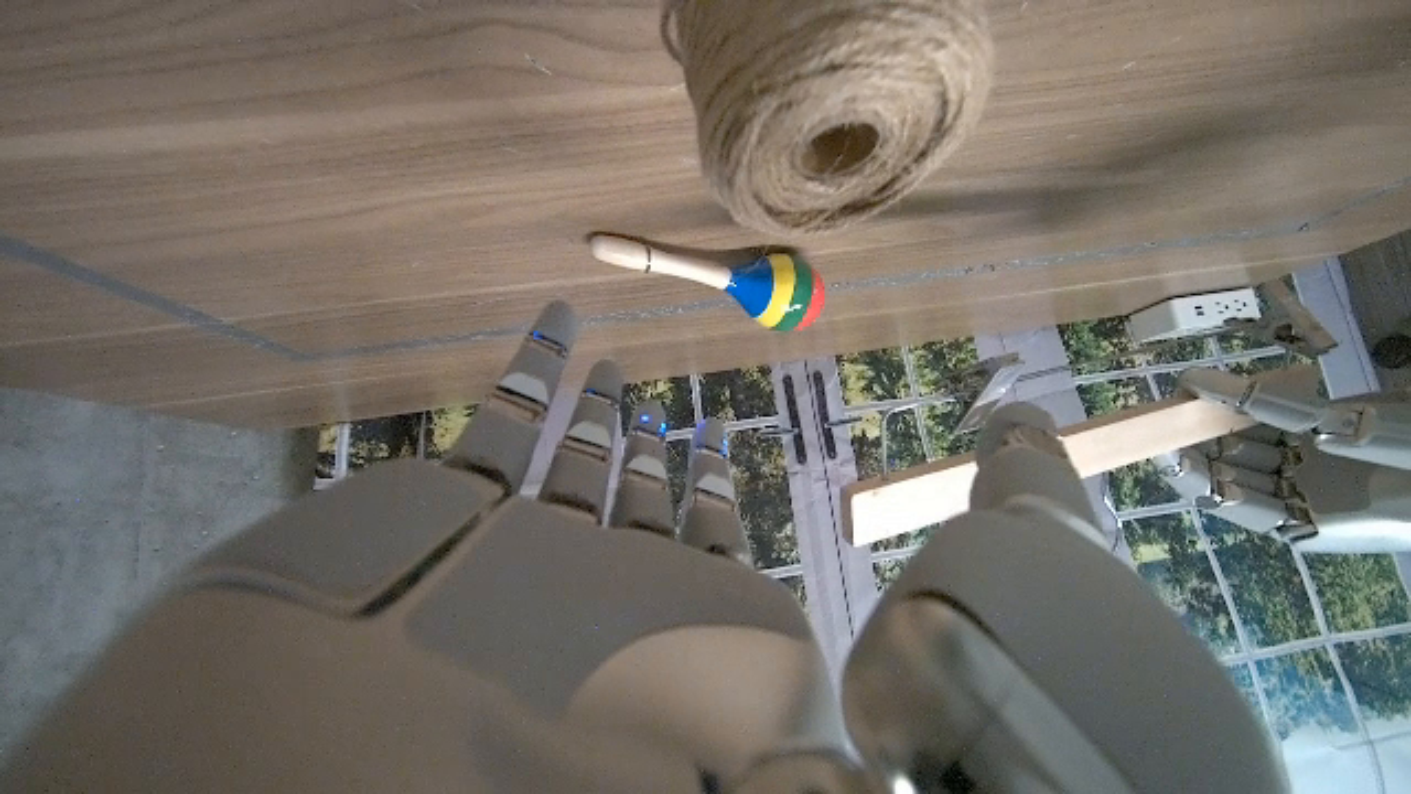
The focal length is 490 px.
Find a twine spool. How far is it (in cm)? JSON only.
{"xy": [834, 84], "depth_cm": 10.1}
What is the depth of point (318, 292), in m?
0.35
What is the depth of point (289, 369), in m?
0.47
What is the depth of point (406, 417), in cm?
69.0
